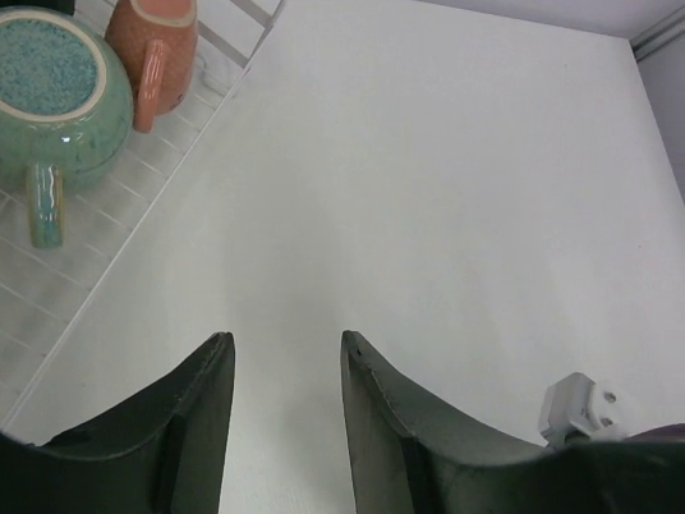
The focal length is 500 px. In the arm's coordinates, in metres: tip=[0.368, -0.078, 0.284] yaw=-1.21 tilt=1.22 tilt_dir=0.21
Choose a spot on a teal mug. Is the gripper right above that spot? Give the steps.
Teal mug: pixel (36, 87)
Going straight down, the gripper lands at: (160, 406)
Offset right in the picture ≈ -0.102 m
Offset up in the picture ≈ 0.161 m
Picture right, in the arm's axes = (cos(yaw), sin(yaw)) = (cos(-1.21), sin(-1.21)) = (0.353, -0.936)
Picture up, in the arm's axes = (-sin(yaw), cos(yaw)) = (0.936, 0.353)
Move = offset right × picture right + offset up × picture up = -0.102 × (0.353, -0.936) + 0.161 × (0.936, 0.353) = (0.115, 0.152) m
New position = tip + move = (0.368, -0.078) + (0.115, 0.152) = (0.483, 0.074) m
Distance to move = √(0.115² + 0.152²) = 0.191 m
Lined up (within 0.02 m)? 0.191 ≥ 0.02, so no
